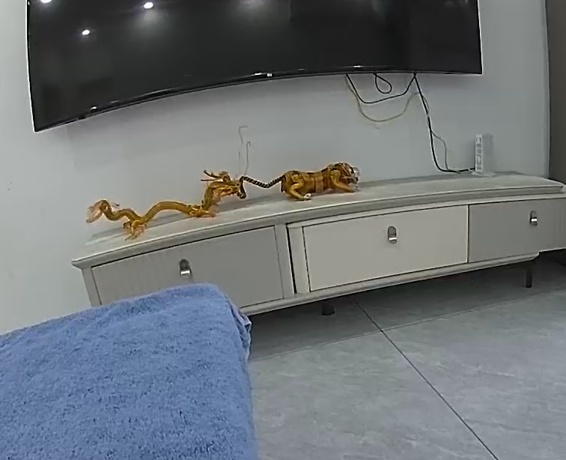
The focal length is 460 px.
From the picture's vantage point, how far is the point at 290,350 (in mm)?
1359

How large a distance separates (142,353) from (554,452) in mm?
841

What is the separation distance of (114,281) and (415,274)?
3.121 ft

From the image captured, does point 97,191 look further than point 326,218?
Yes

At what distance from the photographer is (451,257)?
1.482m

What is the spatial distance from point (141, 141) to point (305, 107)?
1.836 ft

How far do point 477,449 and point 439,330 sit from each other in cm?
55.7

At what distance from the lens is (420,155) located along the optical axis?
168.6 centimetres

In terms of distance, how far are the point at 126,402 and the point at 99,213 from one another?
1.123 m

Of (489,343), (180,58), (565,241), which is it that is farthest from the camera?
(565,241)

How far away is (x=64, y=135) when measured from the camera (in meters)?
1.436

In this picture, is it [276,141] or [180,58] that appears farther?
[276,141]

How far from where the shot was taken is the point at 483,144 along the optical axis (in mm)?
1678

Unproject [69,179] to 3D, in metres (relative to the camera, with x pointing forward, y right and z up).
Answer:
(1.470, -0.735, 0.214)

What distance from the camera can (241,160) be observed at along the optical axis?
1.573 meters

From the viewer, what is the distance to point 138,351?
0.456 m

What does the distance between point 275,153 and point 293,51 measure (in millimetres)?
361

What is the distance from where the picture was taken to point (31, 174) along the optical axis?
1.440 m

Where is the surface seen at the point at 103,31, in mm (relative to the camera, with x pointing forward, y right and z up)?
(1327, -597, 675)

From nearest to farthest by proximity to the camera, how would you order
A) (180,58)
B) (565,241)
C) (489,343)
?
1. (489,343)
2. (180,58)
3. (565,241)

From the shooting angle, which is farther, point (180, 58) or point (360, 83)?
point (360, 83)

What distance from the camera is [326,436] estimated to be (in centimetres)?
94.5

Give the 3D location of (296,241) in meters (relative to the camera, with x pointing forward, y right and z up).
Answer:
(1.380, 0.041, -0.035)
